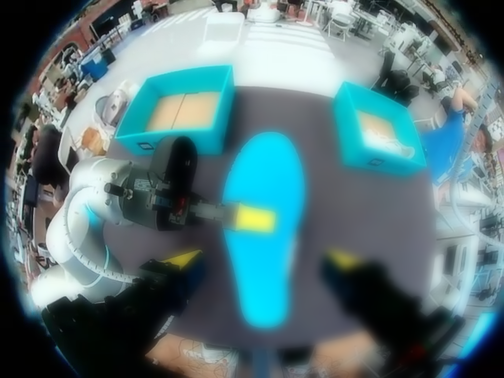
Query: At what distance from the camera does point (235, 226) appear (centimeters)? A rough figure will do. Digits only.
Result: 14
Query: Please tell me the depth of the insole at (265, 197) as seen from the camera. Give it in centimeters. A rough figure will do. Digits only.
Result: 17
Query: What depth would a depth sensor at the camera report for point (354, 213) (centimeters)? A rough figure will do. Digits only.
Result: 49
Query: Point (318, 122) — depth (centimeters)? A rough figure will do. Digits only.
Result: 56
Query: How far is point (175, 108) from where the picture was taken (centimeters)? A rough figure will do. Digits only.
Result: 53
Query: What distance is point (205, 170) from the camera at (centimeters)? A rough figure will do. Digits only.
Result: 49
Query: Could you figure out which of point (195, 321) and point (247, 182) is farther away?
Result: point (195, 321)
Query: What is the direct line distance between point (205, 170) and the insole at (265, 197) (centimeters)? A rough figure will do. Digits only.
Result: 38
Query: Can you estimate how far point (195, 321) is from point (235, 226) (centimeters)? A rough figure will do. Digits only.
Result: 49
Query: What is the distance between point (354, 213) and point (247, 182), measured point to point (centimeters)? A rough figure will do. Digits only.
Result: 45
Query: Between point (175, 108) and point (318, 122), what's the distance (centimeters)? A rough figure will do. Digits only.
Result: 56
